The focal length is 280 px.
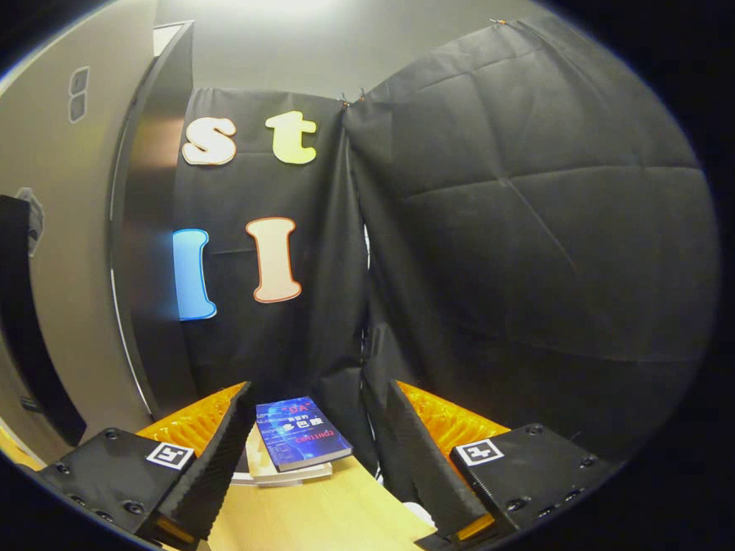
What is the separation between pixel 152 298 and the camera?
0.303 m

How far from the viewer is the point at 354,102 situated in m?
0.968

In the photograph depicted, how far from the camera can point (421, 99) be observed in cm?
62.4

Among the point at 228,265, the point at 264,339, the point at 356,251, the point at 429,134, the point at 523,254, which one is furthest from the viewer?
the point at 356,251

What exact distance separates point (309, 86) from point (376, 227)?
2.734 ft

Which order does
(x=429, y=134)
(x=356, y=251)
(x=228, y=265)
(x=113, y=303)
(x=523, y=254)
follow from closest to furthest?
(x=113, y=303)
(x=523, y=254)
(x=429, y=134)
(x=228, y=265)
(x=356, y=251)

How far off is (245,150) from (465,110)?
0.710m

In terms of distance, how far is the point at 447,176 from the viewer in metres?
0.601

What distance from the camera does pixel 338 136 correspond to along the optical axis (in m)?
0.963

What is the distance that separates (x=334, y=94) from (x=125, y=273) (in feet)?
4.103

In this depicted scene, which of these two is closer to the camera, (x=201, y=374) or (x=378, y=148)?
(x=201, y=374)

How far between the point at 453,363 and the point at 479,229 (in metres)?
0.389

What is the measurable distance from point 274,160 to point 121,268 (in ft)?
2.566

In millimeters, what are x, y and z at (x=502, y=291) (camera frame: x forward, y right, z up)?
(521, 290, -38)

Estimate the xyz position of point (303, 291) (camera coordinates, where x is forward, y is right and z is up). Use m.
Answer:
(0.928, -0.227, -0.065)

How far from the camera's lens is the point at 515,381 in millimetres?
492

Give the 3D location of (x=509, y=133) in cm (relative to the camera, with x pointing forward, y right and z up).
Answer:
(44.2, 32.5, 33.7)

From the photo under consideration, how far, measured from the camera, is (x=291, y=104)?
2.794 feet

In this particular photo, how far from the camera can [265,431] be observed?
488mm

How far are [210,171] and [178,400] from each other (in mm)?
744

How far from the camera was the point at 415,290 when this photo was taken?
0.768 meters

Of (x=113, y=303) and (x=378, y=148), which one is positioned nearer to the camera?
(x=113, y=303)

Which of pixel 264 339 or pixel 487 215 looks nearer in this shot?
pixel 487 215
